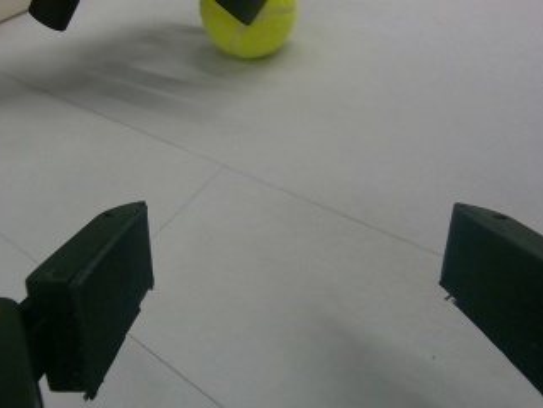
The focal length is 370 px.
what depth is the spot at pixel [511, 89] at
Report lengths in m. Round it. It's about 0.23m away.
What distance separates the ball at pixel [250, 28] from the camera? Report lengths in m. Round it. Maybe 0.23m.
I'd like to know which is nearer the camera: the spot at pixel [489, 170] or the spot at pixel [294, 277]. Should be the spot at pixel [294, 277].
